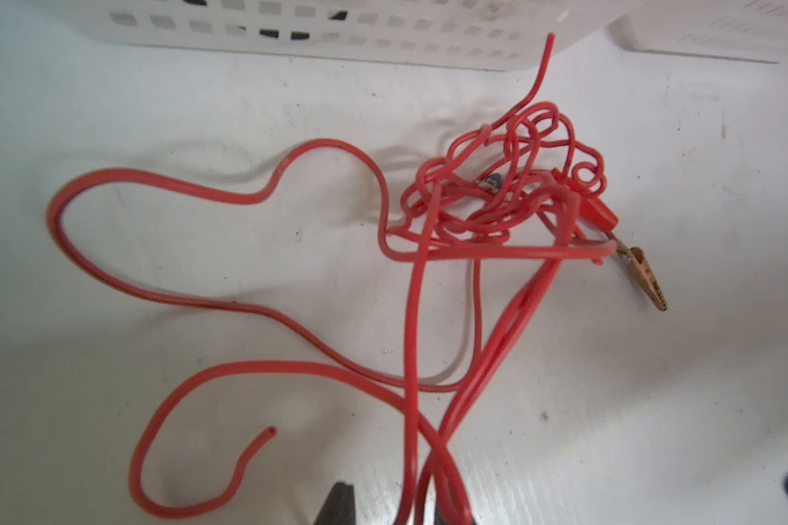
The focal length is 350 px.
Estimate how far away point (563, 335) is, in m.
0.170
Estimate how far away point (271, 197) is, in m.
0.134
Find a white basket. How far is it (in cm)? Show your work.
Pixel: (477, 28)
Opposite edges: (81, 28), (597, 28)
Span in pixels = 597 − 81 = 516 px
True span ≈ 18.4 cm
Distance = focal length × true span / span in pixels = 350 × 18.4 / 516 = 12.5 cm
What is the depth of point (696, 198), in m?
0.218
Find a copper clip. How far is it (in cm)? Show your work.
Pixel: (631, 256)
Opposite edges: (623, 243), (666, 309)
Span in pixels = √((666 − 623)² + (309 − 243)²) = 79 px
True span ≈ 4.1 cm
Distance = focal length × true span / span in pixels = 350 × 4.1 / 79 = 18.2 cm
